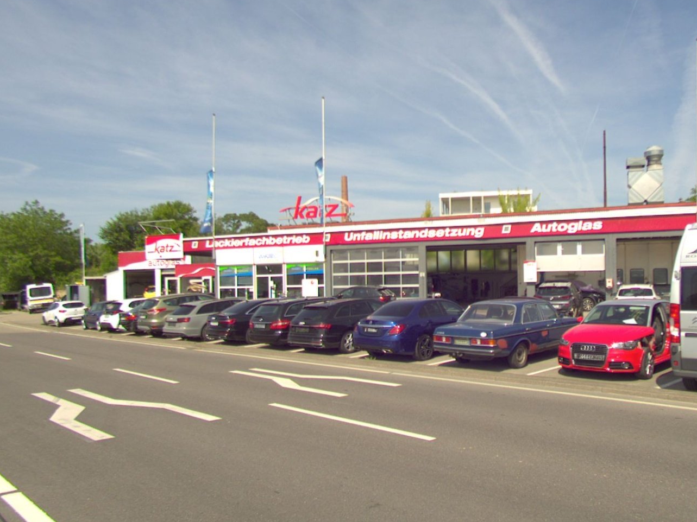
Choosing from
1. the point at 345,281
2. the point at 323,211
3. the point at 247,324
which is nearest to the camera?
the point at 247,324

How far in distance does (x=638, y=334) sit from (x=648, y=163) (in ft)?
102

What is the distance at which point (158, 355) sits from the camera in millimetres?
15023

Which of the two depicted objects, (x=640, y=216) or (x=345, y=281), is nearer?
(x=640, y=216)

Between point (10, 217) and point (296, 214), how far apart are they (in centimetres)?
4601

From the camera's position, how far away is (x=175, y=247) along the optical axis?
35.7 meters

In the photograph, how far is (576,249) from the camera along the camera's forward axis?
25.3m

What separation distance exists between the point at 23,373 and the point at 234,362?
4061mm

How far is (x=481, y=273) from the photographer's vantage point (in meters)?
44.8

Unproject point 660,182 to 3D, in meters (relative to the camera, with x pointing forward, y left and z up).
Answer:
(34.57, -20.96, 5.17)

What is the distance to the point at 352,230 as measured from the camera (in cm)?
3029

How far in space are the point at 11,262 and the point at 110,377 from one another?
6506cm

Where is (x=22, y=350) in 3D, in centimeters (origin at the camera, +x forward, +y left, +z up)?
(1734, 972, -262)

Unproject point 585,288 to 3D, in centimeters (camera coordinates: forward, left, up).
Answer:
(2619, -1194, -135)

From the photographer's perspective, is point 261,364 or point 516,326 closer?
point 516,326

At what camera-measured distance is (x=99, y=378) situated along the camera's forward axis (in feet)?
34.5

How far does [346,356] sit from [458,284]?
34.0 m

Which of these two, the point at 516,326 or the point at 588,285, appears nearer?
the point at 516,326

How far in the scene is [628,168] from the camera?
35.5m

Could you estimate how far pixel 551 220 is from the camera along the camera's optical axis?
2568cm

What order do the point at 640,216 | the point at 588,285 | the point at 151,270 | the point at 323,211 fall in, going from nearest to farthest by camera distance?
1. the point at 640,216
2. the point at 588,285
3. the point at 323,211
4. the point at 151,270

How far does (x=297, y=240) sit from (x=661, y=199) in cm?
2414

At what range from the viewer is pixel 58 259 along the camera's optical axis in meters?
68.3
